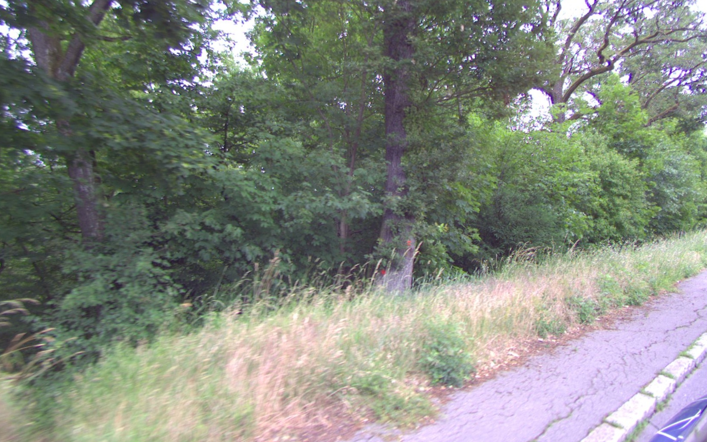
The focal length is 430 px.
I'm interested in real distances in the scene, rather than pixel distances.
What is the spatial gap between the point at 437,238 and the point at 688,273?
7.09m

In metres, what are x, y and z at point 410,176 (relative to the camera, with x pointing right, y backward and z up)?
(1.17, -8.88, 0.88)

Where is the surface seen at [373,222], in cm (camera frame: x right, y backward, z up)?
(45, -1002, -3)

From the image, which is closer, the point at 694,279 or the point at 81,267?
the point at 81,267

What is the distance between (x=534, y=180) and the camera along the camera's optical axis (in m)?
17.0

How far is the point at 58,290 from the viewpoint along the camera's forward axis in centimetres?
635

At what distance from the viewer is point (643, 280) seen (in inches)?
330

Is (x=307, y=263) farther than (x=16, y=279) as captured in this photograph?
No

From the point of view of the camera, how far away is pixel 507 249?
12.6m

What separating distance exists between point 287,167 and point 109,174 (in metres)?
3.34

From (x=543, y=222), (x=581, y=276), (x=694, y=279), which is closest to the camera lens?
(x=581, y=276)

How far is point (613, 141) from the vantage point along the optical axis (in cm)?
1811

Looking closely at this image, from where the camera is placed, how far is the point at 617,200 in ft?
52.9

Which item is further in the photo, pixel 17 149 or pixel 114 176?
pixel 114 176

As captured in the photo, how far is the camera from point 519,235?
12.3 meters

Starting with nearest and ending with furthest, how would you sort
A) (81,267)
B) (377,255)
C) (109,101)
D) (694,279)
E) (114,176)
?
(109,101)
(81,267)
(114,176)
(377,255)
(694,279)

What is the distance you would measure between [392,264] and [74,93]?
6.24 m

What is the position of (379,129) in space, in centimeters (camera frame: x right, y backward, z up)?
(64, -1075, 221)

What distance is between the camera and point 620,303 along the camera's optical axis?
7.35 meters

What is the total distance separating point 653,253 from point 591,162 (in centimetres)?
524

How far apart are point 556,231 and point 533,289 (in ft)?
23.5

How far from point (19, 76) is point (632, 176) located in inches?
700

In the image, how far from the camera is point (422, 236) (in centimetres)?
1097
